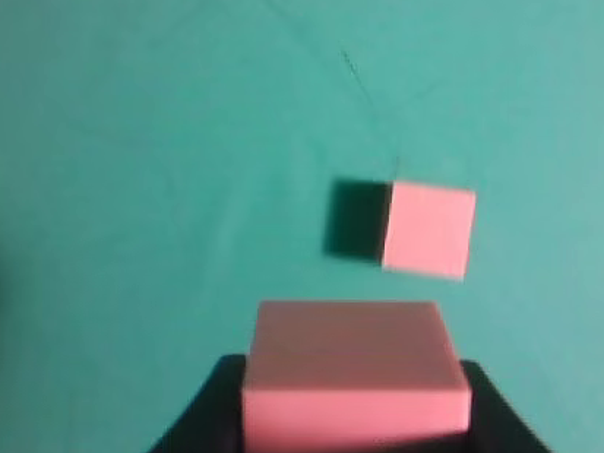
Along the viewing direction, how far away is pixel (70, 117), in inches? Reply in plain English. -> Approximately 11.3in.
Along the viewing direction, how far away is the table near (100, 51), in inches? Reply in plain English. -> Approximately 11.3in.
Along the viewing direction, how far away is the held cube near (353, 373), in inches? Reply in plain English. -> Approximately 3.8in.
Along the viewing direction, how far away is pixel (173, 92), in inches? Reply in plain English. -> Approximately 11.3in.
Along the viewing direction, how far away is pixel (79, 65), in inches? Reply in plain English. -> Approximately 11.3in.
Along the viewing direction, how far away is pixel (60, 143), in inches? Reply in plain English. -> Approximately 11.3in.
What distance separates pixel (392, 211) from the camera, in inches? Reply in plain English. -> Approximately 10.4in.
